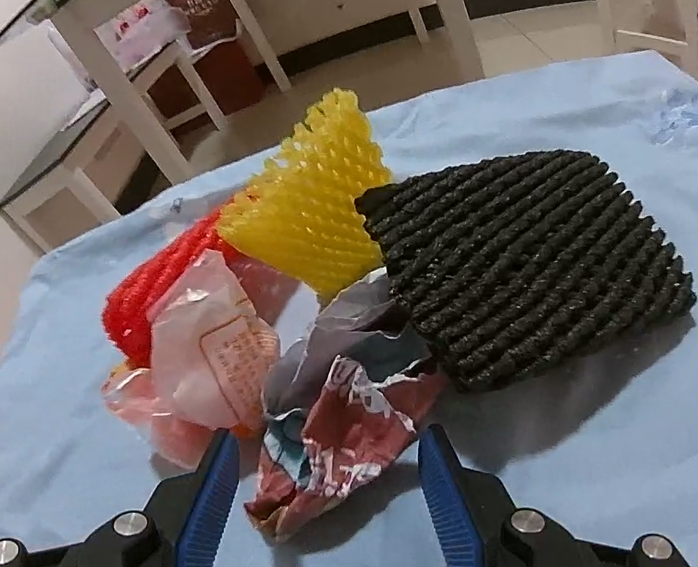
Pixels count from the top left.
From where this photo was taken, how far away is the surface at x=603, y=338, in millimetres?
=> roughly 108 millimetres
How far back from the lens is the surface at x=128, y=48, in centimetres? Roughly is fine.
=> roughly 130 centimetres
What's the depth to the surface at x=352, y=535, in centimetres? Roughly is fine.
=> roughly 12 centimetres
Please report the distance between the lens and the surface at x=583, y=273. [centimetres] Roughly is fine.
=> roughly 12 centimetres
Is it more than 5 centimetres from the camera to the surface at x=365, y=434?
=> yes
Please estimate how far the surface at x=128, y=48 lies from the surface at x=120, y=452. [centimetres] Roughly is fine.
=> roughly 160 centimetres
